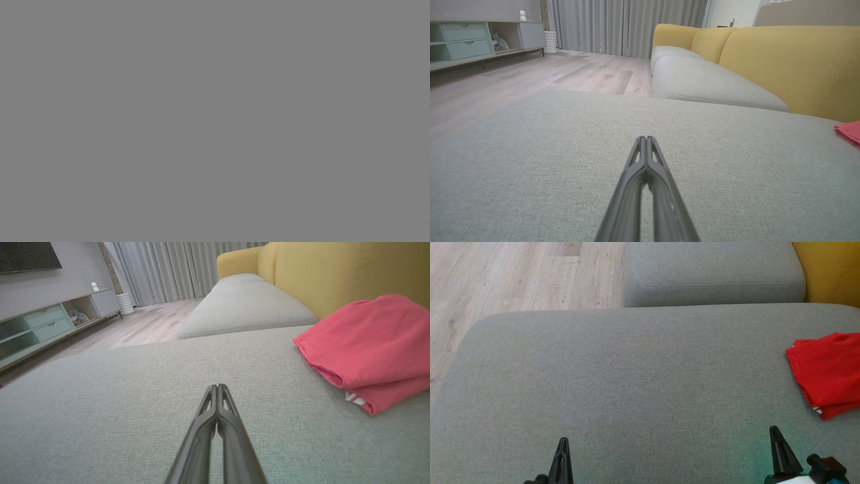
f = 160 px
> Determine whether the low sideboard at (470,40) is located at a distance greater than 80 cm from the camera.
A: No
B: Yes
B
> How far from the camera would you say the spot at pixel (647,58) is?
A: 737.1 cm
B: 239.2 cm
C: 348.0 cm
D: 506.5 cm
C
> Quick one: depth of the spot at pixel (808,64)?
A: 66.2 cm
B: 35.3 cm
A
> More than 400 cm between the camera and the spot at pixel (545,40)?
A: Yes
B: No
B
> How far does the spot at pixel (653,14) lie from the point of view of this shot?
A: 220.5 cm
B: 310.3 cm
B
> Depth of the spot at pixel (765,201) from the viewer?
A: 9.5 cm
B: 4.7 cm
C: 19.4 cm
C
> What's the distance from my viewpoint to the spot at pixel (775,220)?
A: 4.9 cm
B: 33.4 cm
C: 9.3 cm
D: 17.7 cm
D
